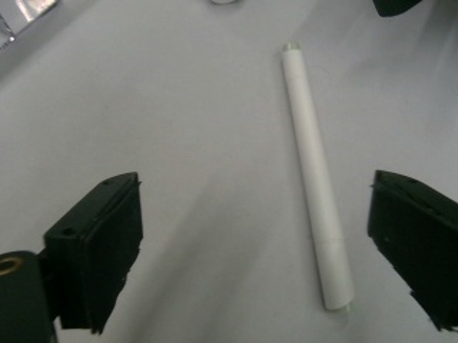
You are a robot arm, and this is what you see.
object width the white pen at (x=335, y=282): 1.2 cm
